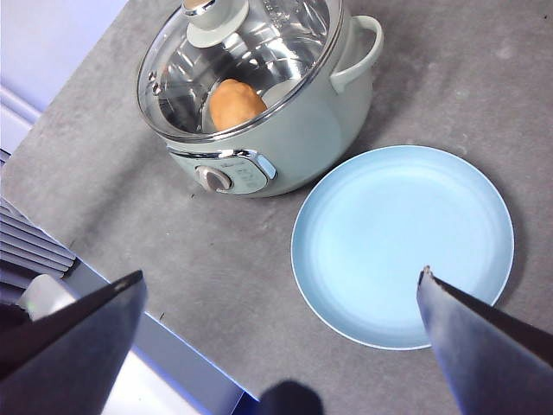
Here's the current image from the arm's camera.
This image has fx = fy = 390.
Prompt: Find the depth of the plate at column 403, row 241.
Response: around 383 millimetres

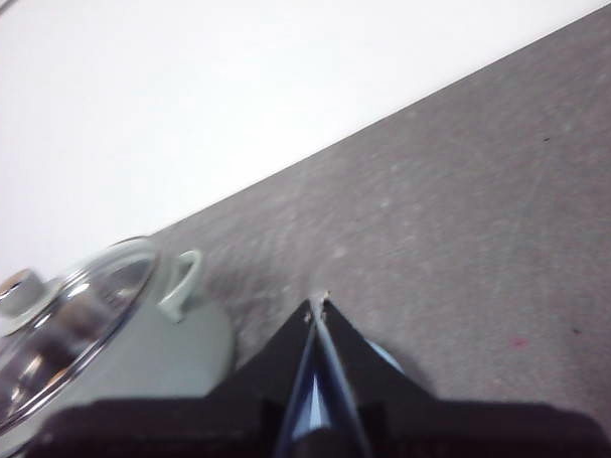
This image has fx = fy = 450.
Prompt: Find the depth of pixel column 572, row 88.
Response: around 521 millimetres

